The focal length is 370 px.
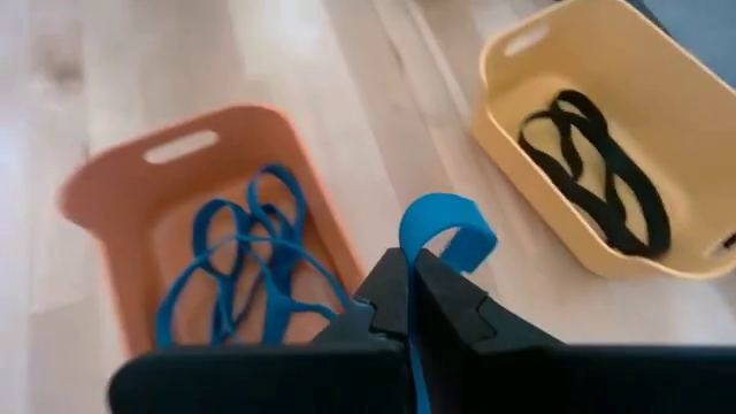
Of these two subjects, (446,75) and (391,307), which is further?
(446,75)

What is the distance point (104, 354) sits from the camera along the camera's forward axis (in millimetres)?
253

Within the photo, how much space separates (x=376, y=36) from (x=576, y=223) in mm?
250

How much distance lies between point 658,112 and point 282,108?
1.037ft

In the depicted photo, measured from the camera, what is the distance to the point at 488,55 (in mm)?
268

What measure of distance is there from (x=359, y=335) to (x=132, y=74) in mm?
380

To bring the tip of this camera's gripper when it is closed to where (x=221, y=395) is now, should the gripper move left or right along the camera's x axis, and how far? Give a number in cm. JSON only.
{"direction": "left", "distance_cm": 2.5}

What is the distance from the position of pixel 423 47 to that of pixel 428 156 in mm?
121

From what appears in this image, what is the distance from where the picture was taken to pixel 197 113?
327 millimetres

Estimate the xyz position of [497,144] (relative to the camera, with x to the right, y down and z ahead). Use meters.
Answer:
(0.102, -0.050, 0.293)

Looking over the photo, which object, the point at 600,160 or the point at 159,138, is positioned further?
the point at 600,160

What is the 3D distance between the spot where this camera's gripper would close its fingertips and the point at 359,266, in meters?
0.100

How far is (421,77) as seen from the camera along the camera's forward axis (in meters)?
0.350

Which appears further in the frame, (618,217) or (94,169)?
(618,217)

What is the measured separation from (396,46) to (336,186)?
0.525 ft

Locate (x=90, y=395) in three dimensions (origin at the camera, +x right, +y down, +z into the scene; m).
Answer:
(-0.182, 0.123, 0.244)

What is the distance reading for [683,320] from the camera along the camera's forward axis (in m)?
0.279

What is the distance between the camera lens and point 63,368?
0.249 meters

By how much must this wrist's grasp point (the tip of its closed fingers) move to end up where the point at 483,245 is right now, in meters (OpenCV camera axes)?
(0.027, -0.006, 0.010)

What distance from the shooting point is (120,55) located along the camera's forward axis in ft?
1.141

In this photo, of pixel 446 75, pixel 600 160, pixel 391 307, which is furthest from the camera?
pixel 446 75

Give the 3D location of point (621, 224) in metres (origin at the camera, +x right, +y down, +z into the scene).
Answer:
(0.194, 0.013, 0.283)

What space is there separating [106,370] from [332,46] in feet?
1.054

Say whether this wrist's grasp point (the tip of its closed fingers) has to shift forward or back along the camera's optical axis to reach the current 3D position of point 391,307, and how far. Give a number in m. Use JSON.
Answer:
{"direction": "back", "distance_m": 0.039}

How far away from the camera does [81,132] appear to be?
0.316m

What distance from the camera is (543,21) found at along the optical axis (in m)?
0.289

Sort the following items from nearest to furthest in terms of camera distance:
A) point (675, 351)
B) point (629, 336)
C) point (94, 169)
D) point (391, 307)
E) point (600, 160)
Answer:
1. point (675, 351)
2. point (391, 307)
3. point (94, 169)
4. point (629, 336)
5. point (600, 160)
